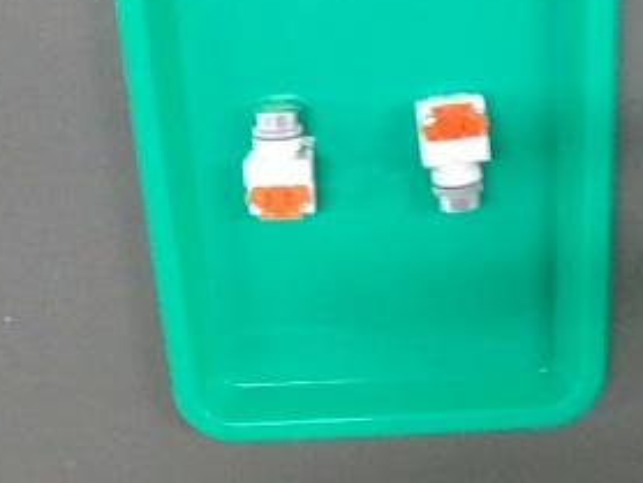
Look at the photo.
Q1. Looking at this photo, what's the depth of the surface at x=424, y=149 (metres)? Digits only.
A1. 0.494

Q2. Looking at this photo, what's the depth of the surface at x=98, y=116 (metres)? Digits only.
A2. 0.530

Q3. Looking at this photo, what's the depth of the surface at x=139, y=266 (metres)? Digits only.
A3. 0.560

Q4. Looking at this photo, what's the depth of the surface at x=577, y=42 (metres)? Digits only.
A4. 0.479

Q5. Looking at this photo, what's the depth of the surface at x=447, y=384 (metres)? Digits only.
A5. 0.567

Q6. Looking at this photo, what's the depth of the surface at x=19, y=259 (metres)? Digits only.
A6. 0.563

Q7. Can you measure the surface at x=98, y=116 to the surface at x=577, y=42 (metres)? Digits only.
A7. 0.275

